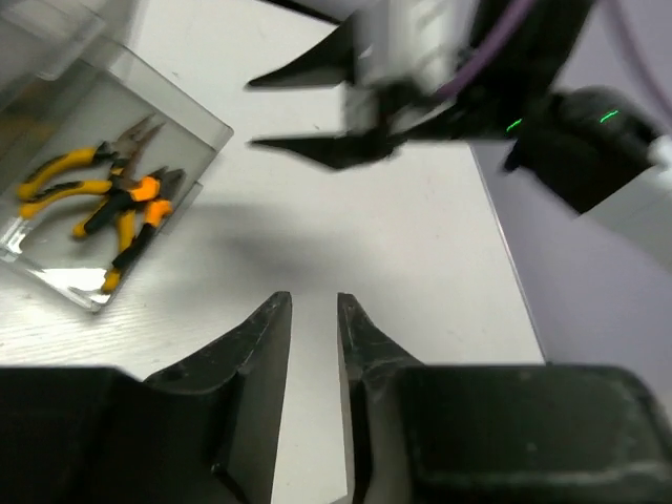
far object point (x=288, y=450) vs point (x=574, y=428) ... point (x=288, y=450)
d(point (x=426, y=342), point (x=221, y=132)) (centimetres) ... 40.8
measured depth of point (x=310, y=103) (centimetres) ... 62.5
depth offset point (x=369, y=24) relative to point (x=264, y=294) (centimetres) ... -24.7
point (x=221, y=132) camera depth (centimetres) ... 52.0
